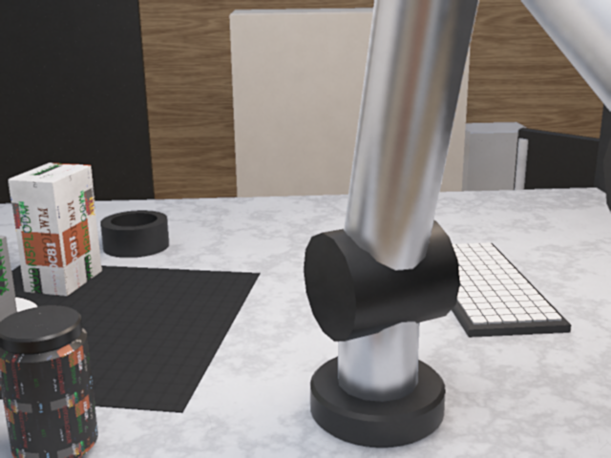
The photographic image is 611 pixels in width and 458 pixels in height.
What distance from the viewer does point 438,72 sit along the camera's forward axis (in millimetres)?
561

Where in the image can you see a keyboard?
[500, 297]

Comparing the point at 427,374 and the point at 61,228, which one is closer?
the point at 427,374

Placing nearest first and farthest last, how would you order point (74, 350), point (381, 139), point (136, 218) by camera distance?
point (381, 139), point (74, 350), point (136, 218)

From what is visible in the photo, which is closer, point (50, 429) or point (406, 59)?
point (406, 59)

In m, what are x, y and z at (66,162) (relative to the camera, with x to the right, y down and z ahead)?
(-0.905, -0.251, 2.764)

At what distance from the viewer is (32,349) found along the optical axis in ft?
2.044

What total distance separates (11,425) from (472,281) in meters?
0.633

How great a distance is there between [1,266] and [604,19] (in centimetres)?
63.9

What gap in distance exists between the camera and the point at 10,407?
0.645 metres

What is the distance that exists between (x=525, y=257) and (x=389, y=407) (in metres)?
0.559

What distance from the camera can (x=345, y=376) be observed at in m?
0.712

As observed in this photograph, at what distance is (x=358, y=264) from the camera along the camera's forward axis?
63.8 cm

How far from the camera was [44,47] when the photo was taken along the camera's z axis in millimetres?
2628

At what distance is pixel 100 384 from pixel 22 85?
7.047 feet

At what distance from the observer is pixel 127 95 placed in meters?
2.699

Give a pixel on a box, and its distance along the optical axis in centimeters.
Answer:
(55, 228), 99.9 centimeters

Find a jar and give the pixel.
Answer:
(47, 384)

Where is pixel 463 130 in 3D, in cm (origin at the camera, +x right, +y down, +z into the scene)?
(47.9, -29.9, 221.1)

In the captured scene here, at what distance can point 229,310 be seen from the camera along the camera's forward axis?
978 millimetres
